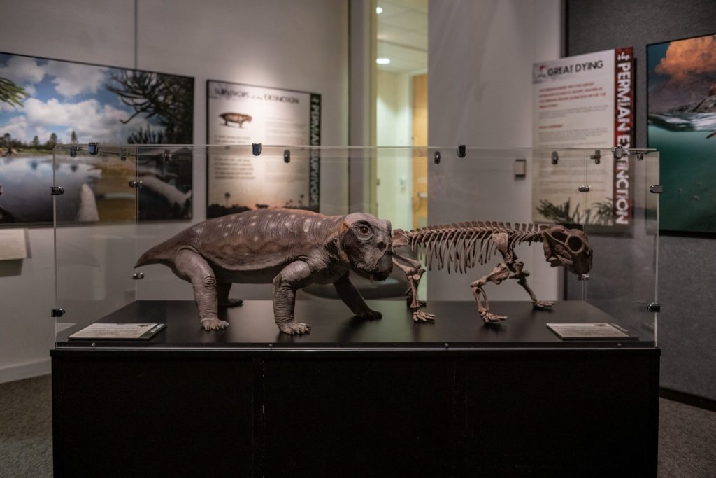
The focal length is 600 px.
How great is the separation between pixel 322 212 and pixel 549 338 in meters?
1.15

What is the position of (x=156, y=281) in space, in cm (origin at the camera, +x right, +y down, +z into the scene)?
(-100, 21, 298)

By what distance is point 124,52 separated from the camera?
4.49 meters

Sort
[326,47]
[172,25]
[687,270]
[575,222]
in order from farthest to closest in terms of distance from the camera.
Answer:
[326,47]
[172,25]
[687,270]
[575,222]

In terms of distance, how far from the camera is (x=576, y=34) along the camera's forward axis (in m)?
4.32

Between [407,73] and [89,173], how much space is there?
374cm

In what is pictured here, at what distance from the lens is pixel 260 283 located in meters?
2.71

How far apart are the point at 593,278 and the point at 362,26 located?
3603mm

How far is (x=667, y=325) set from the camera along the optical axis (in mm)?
3957

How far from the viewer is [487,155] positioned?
111 inches

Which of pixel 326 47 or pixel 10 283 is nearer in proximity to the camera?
pixel 10 283

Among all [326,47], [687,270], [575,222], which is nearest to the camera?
[575,222]

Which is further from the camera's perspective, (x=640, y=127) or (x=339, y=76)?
(x=339, y=76)

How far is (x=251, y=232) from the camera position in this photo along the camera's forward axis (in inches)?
103

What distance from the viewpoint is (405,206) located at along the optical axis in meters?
3.07

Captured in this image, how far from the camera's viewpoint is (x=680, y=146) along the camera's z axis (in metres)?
3.82

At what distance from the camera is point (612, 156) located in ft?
8.85

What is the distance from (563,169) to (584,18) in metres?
1.96

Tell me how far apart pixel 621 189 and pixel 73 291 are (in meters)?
2.49

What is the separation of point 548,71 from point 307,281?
8.91 ft

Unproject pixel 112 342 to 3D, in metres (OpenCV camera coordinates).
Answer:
(-0.96, 0.40, 2.34)

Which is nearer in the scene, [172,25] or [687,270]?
[687,270]

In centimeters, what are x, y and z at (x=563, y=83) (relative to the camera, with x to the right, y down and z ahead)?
(143, -108, 420)
